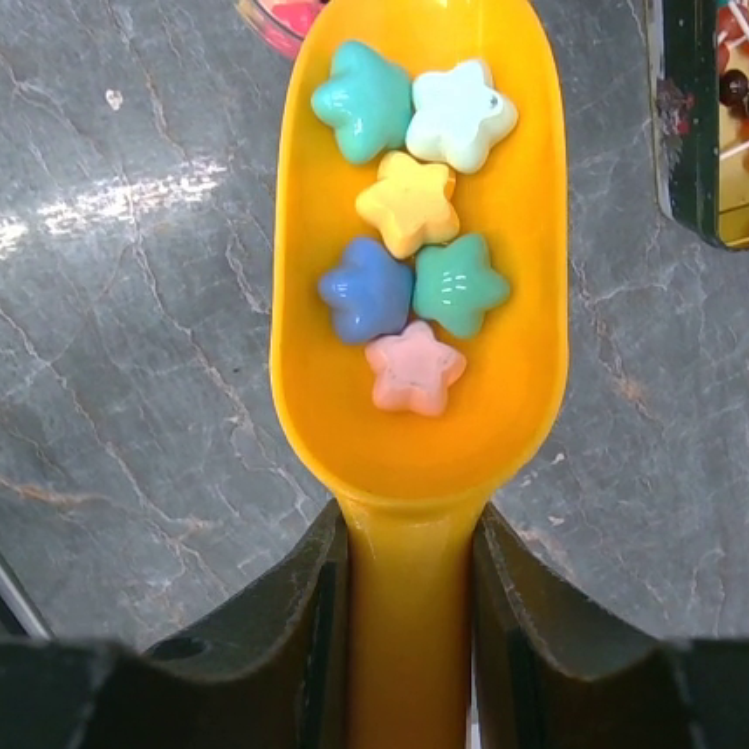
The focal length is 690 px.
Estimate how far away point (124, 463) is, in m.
0.365
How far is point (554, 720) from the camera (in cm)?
5.7
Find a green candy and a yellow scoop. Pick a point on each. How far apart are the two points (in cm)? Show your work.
Green candy: at (458, 287), depth ~ 14.1 cm
Yellow scoop: at (412, 479), depth ~ 12.7 cm
Difference in the image plane ~ 3.9 cm
Depth difference = 14.1 - 12.7 = 1.4 cm
Total distance = sqrt(difference in the image plane**2 + depth difference**2) = sqrt(3.9**2 + 1.4**2) = 4.1 cm
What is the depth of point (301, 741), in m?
0.078
